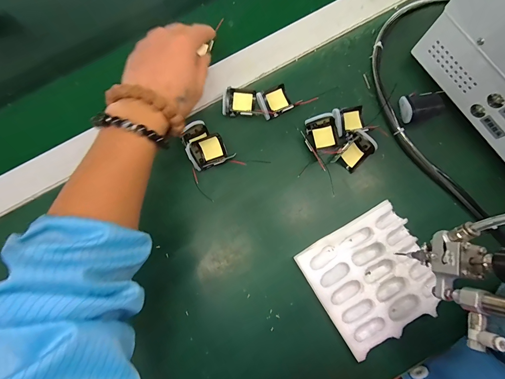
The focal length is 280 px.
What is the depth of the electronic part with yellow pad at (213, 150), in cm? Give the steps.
Edge pixels: (195, 168), (235, 153)
Real size: about 5.4 cm
Size in the image = sqrt((235 - 195)^2 + (168 - 153)^2) = 43 px
Distance = focal length * real size / size in the image = 280 * 5.4 / 43 = 35.2 cm
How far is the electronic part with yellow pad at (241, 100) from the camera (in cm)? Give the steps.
Edge pixels: (222, 101), (255, 101)
Real size: about 4.2 cm
Size in the image = 255 - 222 = 33 px
Distance = focal length * real size / size in the image = 280 * 4.2 / 33 = 35.6 cm
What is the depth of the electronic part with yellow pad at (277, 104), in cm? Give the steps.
Edge pixels: (259, 107), (286, 94)
Real size: about 3.9 cm
Size in the image = sqrt((286 - 259)^2 + (107 - 94)^2) = 30 px
Distance = focal length * real size / size in the image = 280 * 3.9 / 30 = 36.4 cm
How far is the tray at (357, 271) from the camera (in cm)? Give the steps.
Edge pixels: (334, 231), (399, 338)
Real size: about 14.4 cm
Size in the image = sqrt((399 - 334)^2 + (338 - 231)^2) = 125 px
Distance = focal length * real size / size in the image = 280 * 14.4 / 125 = 32.3 cm
